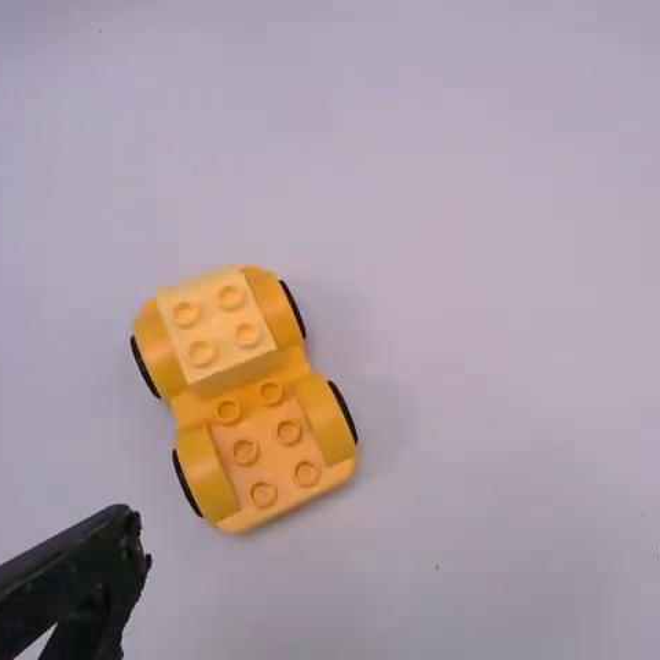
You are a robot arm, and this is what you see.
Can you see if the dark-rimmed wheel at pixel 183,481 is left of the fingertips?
Yes
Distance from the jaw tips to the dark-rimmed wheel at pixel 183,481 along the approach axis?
About 6.8 centimeters
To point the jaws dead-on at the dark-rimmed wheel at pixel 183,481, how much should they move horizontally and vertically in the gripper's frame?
7.2 centimeters to the left; 4.8 centimeters down
